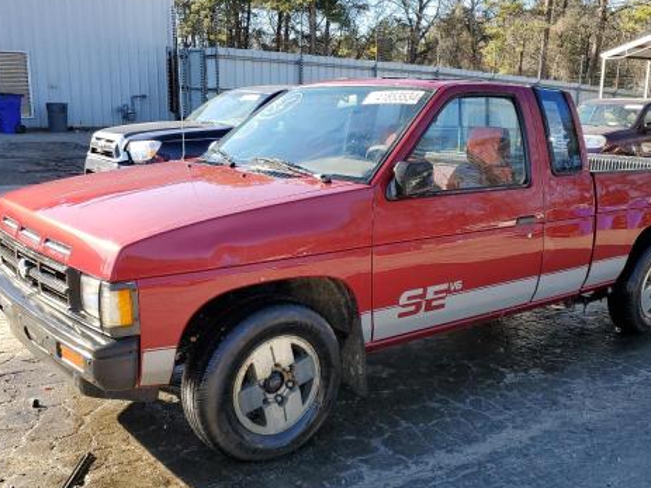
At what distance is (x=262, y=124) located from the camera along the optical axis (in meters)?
4.63

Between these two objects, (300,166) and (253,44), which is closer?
(300,166)

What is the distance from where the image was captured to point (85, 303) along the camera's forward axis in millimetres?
3090

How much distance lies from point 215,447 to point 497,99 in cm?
266

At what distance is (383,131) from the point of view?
393 centimetres

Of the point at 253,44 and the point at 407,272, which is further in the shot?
the point at 253,44

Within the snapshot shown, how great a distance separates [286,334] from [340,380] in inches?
22.8

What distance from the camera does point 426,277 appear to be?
3878mm

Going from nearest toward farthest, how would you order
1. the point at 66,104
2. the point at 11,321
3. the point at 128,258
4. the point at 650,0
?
the point at 128,258 < the point at 11,321 < the point at 66,104 < the point at 650,0

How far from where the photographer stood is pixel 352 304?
3662 mm

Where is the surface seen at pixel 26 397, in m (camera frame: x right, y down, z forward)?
(-1.75, 0.90, 4.19)

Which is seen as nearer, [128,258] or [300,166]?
[128,258]

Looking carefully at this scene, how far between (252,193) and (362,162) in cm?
65

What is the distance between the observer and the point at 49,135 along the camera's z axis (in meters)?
21.4

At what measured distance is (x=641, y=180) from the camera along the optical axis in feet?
16.8

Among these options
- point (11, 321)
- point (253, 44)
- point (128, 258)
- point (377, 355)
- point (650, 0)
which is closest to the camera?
point (128, 258)

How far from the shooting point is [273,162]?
4034mm

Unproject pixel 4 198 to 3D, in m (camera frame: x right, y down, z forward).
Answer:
(-1.79, -0.25, 4.05)

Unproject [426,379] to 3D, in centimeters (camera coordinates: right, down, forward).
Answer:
(68, 90, 462)

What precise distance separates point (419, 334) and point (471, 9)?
141 ft

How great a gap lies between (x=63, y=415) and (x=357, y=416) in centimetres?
165

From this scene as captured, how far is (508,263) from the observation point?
14.0 feet

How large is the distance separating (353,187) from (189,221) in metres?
0.89
